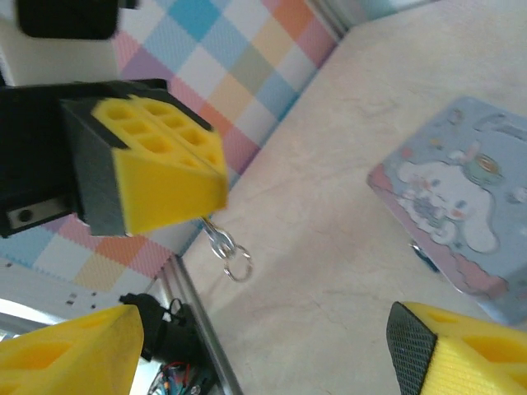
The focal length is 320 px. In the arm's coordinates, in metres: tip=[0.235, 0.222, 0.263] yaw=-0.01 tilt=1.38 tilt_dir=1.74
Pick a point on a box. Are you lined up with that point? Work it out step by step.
Box: at (461, 214)
Going straight down, the gripper lands: below the picture
Offset right in the picture ≈ 0.056 m
Offset up in the picture ≈ 0.139 m
Picture right, in the arm's axes = (cos(yaw), sin(yaw)) = (cos(-0.01), sin(-0.01)) = (1.000, -0.010)
Picture up, in the arm's axes = (-sin(yaw), cos(yaw)) = (0.010, 1.000)
Move = offset right × picture right + offset up × picture up = 0.056 × (1.000, -0.010) + 0.139 × (0.010, 1.000) = (0.057, 0.138) m
Goal = tip + move = (0.235, 0.222) + (0.057, 0.138) = (0.292, 0.360) m
Distance to move = √(0.057² + 0.138²) = 0.149 m
Lined up (within 0.02 m)? 0.149 ≥ 0.02, so no
